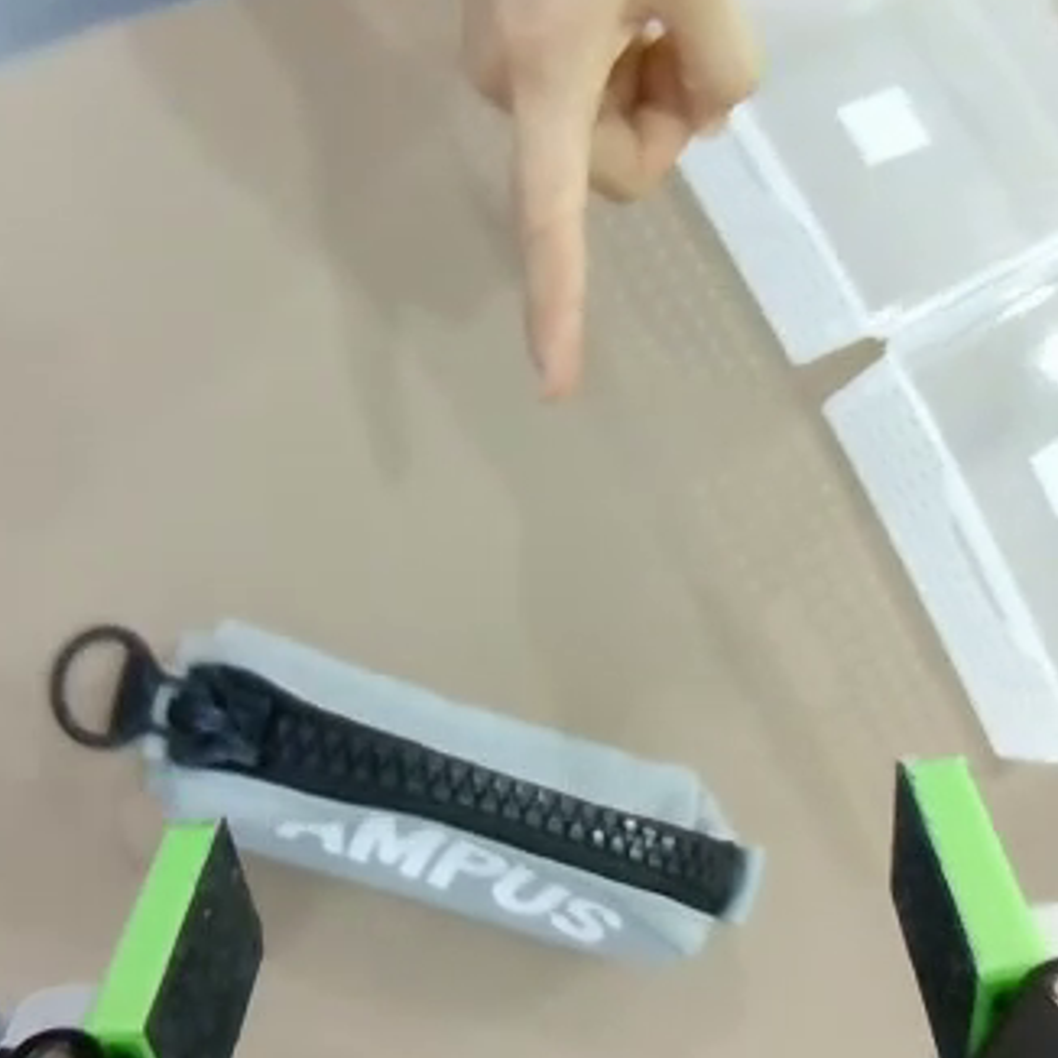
Estimate the grey pouch's real width, not how big it looks in the image.
=> 7.5 cm or so.
Compute the depth of the grey pouch in camera coordinates.
=> Approximately 35.0 cm.
